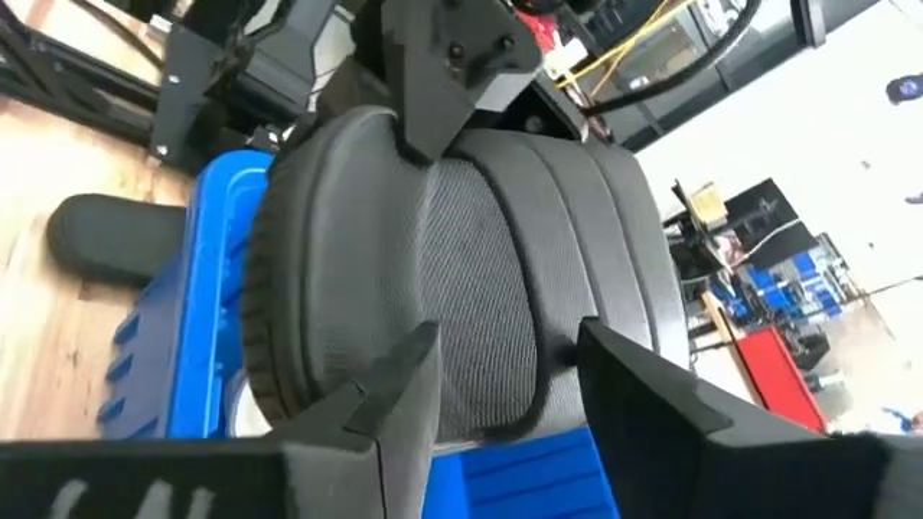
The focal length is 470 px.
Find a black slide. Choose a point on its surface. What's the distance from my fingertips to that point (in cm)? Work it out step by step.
Where the fingertips would meet: at (516, 339), depth ≈ 10.9 cm
Black slide: at (113, 237), depth ≈ 38.8 cm
Ahead = object depth - fingertip depth = 38.8 - 10.9 = 27.9 cm
Right of the fingertips ≈ -30.8 cm
Down from the fingertips ≈ -3.7 cm
Distance = √(ahead² + right² + down²) = √(27.9² + (-30.8)² + (-3.7)²) = 41.7 cm
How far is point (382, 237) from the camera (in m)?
0.122
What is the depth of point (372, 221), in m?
0.122
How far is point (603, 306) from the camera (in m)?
0.137
